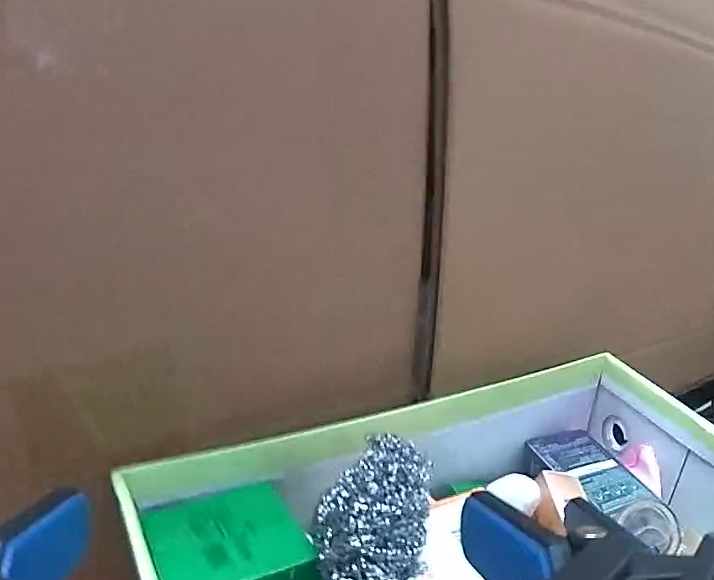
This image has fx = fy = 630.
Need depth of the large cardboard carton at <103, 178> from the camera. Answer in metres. 0.238 metres, roughly.
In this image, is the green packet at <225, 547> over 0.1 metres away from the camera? yes
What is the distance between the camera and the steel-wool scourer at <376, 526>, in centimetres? Depth: 24.1 centimetres.
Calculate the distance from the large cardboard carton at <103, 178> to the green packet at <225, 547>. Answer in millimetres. Straight line: 160 millimetres.
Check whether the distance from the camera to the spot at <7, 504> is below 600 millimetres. yes
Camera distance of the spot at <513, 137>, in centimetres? It's about 34.5 centimetres away.
